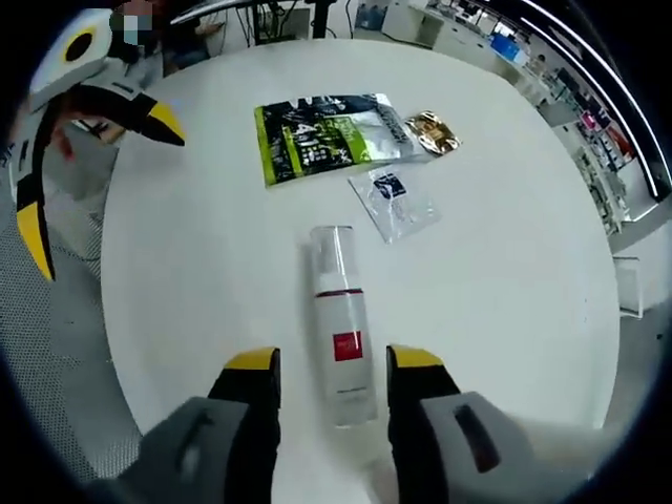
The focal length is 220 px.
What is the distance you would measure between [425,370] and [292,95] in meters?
0.285

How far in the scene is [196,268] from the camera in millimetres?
139

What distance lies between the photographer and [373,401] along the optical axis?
10.5 centimetres

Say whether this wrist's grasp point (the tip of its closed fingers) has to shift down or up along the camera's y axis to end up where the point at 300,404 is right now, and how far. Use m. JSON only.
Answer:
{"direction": "down", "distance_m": 0.046}

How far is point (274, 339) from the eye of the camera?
0.132 meters

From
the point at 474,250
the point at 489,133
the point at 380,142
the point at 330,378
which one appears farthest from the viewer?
the point at 489,133

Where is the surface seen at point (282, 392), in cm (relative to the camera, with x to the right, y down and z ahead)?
(-3.3, 9.2, 12.1)

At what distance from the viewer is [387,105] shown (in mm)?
219

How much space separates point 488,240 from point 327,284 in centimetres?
16.7

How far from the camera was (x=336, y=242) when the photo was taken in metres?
0.131

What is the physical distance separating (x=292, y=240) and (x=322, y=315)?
0.062 m

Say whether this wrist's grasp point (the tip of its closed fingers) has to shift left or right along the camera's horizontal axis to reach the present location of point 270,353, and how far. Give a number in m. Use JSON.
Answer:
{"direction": "left", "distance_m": 0.042}

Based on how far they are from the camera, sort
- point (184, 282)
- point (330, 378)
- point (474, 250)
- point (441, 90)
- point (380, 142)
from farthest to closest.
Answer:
point (441, 90) > point (380, 142) > point (474, 250) > point (184, 282) > point (330, 378)

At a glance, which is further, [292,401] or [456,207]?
[456,207]

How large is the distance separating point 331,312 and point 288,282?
4.4cm

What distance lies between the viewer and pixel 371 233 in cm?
16.3

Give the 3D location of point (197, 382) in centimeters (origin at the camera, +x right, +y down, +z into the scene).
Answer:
(-9.5, 9.2, 11.4)

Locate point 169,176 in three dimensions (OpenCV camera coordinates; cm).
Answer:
(-15.7, -7.2, 16.1)

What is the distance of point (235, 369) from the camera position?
81 millimetres

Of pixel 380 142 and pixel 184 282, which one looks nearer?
pixel 184 282

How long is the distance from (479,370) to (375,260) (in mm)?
134

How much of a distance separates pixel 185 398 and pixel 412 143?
12.01 inches

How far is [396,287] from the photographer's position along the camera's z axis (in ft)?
0.500

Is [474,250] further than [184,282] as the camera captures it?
Yes

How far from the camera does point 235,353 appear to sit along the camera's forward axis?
0.411ft

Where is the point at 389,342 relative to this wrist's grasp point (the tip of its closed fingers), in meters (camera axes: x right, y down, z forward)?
(0.027, 0.007, 0.011)

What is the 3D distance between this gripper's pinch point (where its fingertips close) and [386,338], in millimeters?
28
